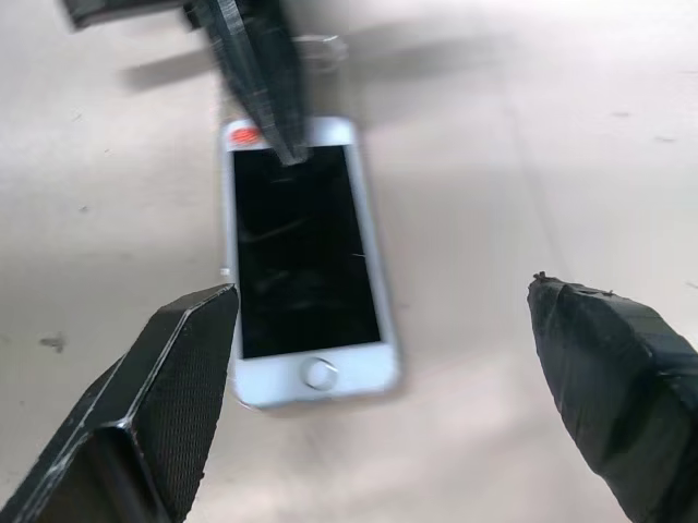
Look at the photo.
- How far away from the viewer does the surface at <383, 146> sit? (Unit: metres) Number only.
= 0.185
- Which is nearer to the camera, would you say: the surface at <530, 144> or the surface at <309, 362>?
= surface at <309, 362>
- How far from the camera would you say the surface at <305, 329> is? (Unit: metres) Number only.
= 0.152
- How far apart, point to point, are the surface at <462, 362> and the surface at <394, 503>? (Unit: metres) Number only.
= 0.053
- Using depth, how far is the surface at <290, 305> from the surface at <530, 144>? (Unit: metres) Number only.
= 0.132
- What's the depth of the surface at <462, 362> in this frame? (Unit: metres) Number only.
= 0.155
